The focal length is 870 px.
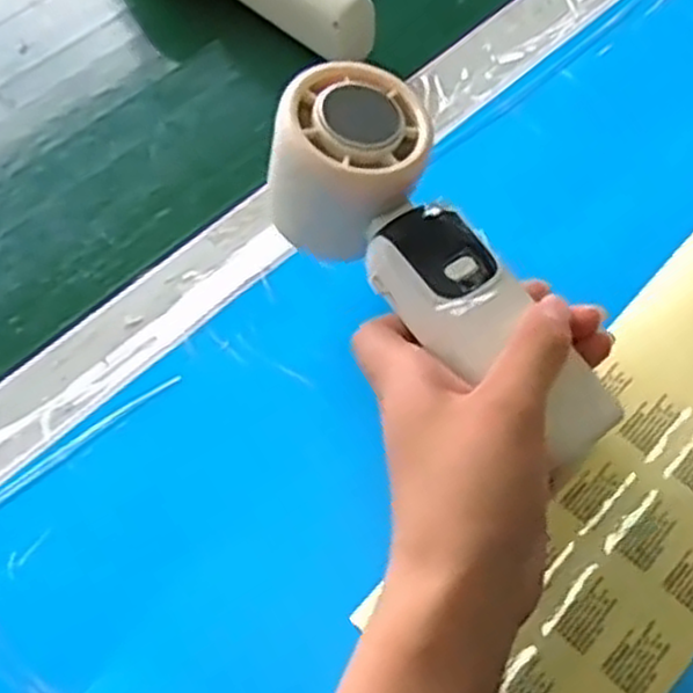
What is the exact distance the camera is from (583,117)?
1.373 feet

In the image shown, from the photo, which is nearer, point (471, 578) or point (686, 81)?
point (471, 578)

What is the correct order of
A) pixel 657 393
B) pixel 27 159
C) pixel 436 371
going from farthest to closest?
pixel 27 159
pixel 657 393
pixel 436 371

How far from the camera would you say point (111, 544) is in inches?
12.98

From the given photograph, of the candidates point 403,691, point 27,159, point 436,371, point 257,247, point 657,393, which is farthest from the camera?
point 27,159

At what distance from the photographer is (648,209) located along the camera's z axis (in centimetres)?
40.8

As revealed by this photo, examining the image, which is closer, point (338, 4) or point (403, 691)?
point (403, 691)

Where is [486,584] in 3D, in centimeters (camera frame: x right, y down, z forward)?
(4.1, 7.0, 25.4)

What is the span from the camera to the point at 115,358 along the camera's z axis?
37.6cm

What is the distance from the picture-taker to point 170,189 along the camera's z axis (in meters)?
0.43

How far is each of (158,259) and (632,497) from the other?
229mm

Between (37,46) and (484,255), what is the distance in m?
0.29

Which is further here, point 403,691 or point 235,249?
point 235,249

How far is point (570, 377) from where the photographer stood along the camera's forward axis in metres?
0.30

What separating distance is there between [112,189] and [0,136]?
67mm

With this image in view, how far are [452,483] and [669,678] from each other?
0.11 m

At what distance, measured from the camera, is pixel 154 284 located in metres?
0.39

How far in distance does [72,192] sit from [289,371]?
15.2 cm

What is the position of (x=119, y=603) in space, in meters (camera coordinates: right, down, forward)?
(-0.081, 0.093, 0.322)

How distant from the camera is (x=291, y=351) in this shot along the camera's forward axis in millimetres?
360

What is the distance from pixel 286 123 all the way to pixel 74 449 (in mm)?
150

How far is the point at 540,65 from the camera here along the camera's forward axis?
0.43m

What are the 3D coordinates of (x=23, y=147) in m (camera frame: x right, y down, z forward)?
(-0.156, -0.096, 0.437)
